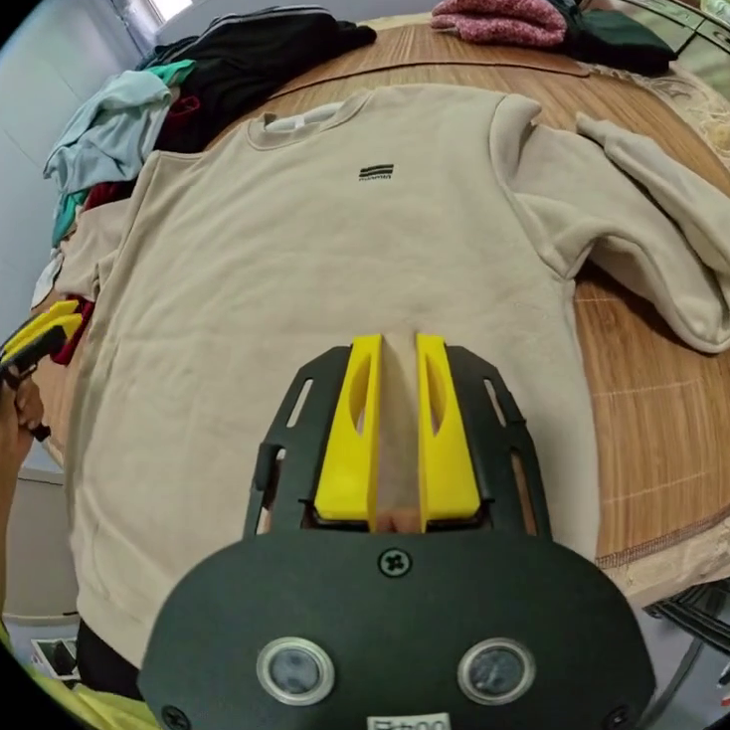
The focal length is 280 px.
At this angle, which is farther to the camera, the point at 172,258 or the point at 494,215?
the point at 172,258

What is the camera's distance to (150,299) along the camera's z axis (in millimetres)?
322

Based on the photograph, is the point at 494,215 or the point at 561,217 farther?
the point at 494,215

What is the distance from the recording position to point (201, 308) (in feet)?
0.931

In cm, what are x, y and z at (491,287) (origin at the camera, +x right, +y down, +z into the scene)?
(9.8, -6.0, 19.4)

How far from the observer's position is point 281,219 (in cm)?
28.9

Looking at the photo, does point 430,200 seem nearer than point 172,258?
Yes

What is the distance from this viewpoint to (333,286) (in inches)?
9.55

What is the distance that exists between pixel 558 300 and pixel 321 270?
205mm

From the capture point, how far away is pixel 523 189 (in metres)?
0.211

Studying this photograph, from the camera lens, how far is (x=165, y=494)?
0.772ft

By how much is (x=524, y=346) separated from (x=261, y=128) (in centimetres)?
57.2

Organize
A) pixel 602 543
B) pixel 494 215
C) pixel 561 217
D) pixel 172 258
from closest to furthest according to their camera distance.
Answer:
pixel 602 543 → pixel 561 217 → pixel 494 215 → pixel 172 258

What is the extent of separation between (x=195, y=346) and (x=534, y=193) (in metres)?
0.382

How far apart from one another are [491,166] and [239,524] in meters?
0.420

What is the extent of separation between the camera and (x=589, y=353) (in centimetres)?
17.6

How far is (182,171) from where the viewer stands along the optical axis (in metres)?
0.434

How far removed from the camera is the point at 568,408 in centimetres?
14.9

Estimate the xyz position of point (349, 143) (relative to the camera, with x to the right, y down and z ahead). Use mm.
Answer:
(-29, -300, 307)

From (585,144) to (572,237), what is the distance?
0.764 ft

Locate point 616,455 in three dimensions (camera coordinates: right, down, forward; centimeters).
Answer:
(18.6, 7.1, 14.7)

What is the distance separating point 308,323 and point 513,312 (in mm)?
168

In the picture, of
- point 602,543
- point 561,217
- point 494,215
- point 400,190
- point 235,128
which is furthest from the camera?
point 235,128
